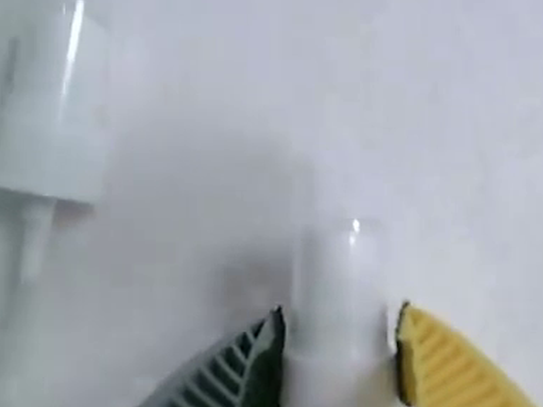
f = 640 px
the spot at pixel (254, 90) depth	0.14 m.
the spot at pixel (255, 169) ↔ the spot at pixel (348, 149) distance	0.02 m.
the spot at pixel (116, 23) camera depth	0.14 m.
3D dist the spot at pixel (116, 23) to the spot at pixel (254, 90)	0.03 m.
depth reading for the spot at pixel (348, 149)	0.14 m.
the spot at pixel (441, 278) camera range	0.14 m.
